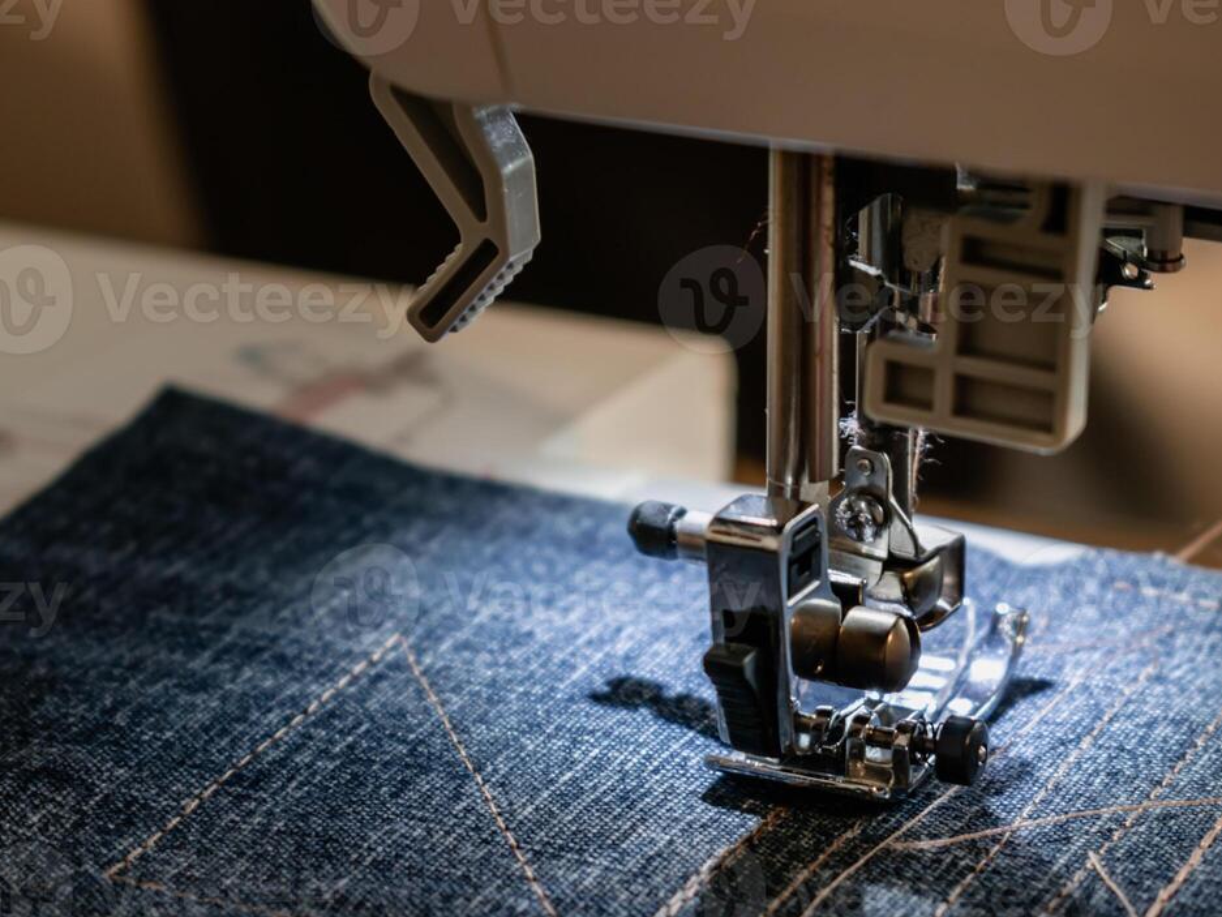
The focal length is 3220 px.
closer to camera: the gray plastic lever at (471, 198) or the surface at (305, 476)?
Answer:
The gray plastic lever at (471, 198) is nearer the lens.
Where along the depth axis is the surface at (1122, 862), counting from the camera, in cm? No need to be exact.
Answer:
31 centimeters from the camera.
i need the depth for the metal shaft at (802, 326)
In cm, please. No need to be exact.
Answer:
It's 30 centimeters away.
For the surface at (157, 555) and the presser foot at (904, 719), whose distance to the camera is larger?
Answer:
It would be the surface at (157, 555).
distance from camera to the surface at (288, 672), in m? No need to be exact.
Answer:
The surface at (288, 672) sits about 0.35 meters away.
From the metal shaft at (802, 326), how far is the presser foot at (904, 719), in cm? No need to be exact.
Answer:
About 4 centimeters.
